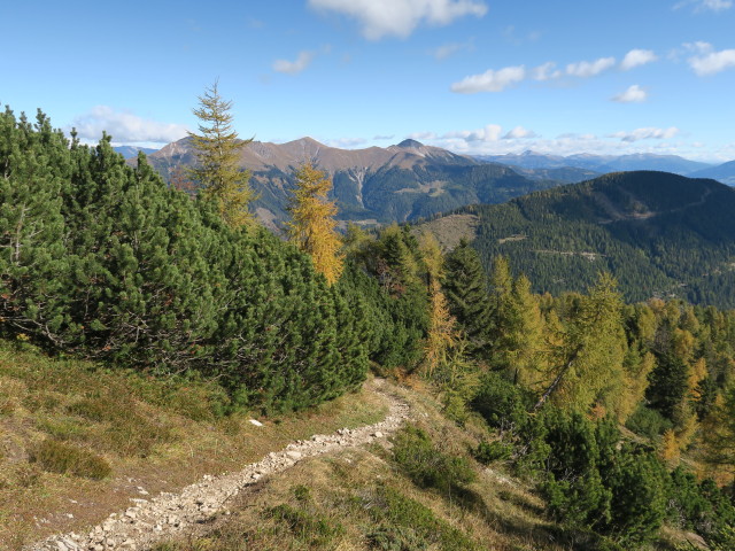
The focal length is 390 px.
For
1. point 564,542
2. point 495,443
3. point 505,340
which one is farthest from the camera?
point 505,340

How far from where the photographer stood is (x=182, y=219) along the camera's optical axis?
12.1 metres

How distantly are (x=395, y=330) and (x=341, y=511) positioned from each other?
2308 cm

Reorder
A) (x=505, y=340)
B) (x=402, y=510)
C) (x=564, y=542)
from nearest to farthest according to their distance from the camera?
(x=402, y=510) → (x=564, y=542) → (x=505, y=340)

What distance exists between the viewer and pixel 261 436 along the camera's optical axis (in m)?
14.2

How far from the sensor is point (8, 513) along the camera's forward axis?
22.0ft

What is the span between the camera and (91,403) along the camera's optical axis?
1064 centimetres

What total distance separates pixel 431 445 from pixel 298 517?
11502 mm

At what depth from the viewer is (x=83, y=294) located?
1073cm

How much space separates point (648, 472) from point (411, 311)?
2407 centimetres

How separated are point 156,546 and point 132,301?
5.86 metres

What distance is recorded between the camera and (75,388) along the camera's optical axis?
431 inches

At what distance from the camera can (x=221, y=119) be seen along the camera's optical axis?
30.0 metres

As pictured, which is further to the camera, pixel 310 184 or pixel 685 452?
pixel 685 452

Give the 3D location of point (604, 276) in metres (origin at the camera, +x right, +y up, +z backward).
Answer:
(16.60, -0.04, -27.28)

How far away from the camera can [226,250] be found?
13945 mm

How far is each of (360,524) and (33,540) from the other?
20.8 ft

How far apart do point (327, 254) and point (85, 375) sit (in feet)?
55.5

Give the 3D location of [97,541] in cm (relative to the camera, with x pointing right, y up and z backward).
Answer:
(-494, -486, -712)

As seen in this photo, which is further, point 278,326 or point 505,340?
point 505,340

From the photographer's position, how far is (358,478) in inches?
500

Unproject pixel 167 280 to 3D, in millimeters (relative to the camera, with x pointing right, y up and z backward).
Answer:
(-5572, -144, -10836)

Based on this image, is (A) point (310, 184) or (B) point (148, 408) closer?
(B) point (148, 408)
